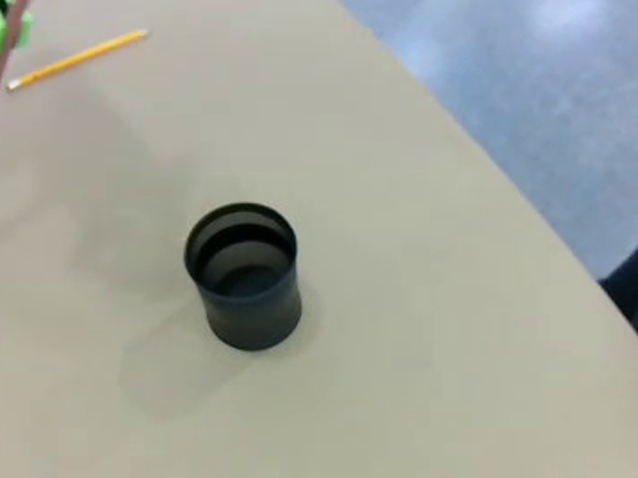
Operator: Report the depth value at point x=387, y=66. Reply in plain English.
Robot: I'd say 69.7 cm.
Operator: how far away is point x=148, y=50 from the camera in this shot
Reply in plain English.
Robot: Estimated at 72.2 cm.
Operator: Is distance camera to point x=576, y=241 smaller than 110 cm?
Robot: no
